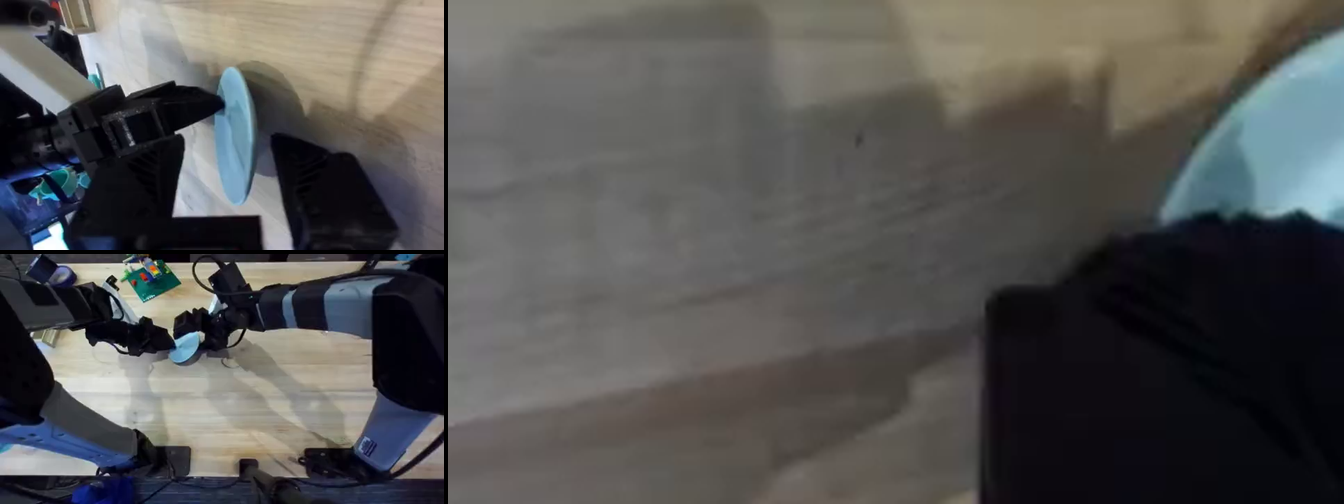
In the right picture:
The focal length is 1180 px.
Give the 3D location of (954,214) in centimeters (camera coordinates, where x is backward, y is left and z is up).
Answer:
(-17.1, -0.9, 0.5)

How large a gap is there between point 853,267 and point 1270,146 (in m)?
0.08

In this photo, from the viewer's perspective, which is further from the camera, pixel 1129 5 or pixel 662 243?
pixel 1129 5

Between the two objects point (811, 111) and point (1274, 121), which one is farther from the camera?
point (1274, 121)

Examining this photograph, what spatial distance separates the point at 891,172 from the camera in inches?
6.28

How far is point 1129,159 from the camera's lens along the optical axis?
0.19 m

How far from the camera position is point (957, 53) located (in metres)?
0.16

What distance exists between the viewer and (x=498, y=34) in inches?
4.66

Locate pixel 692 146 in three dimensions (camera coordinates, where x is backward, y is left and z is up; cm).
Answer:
(-13.8, 2.4, 1.2)

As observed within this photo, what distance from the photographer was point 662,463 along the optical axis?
158 millimetres

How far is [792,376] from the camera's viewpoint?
16.5cm

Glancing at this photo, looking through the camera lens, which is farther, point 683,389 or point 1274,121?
point 1274,121

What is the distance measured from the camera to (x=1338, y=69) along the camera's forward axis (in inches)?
7.50

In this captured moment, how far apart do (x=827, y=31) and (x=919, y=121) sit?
0.071 ft

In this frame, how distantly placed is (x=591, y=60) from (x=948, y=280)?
69 millimetres

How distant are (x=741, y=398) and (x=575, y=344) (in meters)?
0.03

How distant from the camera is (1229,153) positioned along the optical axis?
19.2 centimetres

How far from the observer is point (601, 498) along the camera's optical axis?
15.4cm

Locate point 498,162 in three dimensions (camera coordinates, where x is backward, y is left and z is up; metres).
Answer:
(-0.125, 0.041, 0.009)

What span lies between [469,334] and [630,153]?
0.085 feet
